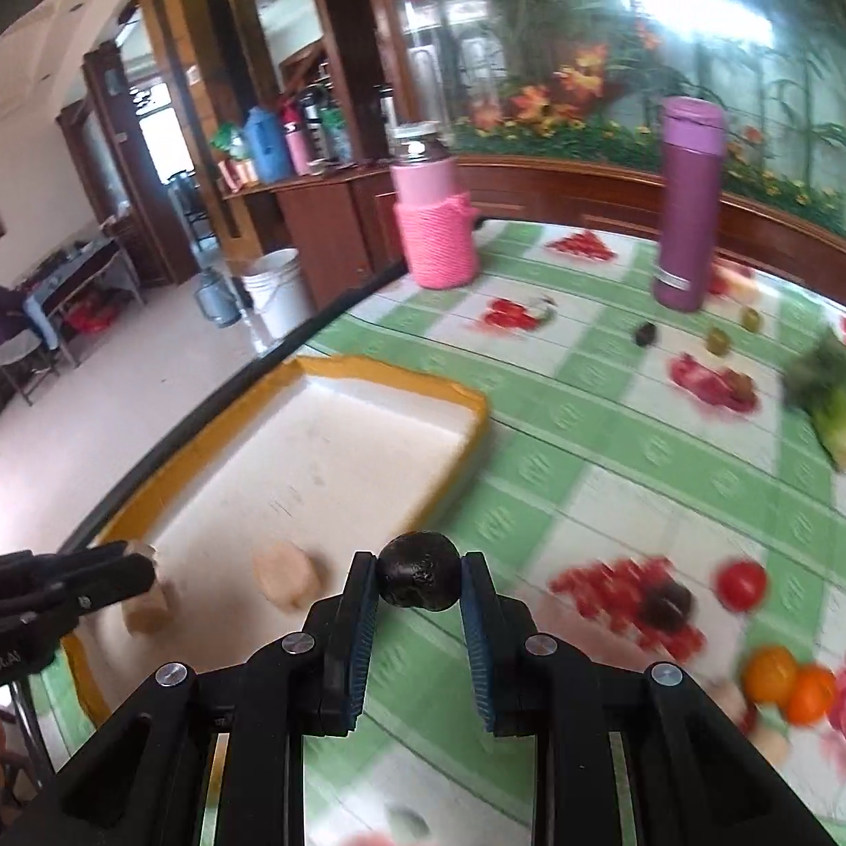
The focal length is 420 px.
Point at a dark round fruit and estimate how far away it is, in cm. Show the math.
Location: (418, 568)
Edge pixels: (418, 531), (418, 607)
Span in pixels = 607 - 531 = 76 px
Actual span ≈ 2.2 cm
Distance = focal length · actual span / span in pixels = 420 · 2.2 / 76 = 12.2 cm
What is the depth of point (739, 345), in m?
0.304
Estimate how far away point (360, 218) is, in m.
1.286
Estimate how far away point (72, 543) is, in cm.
28.1
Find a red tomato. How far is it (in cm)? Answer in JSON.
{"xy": [741, 584], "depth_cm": 15.8}
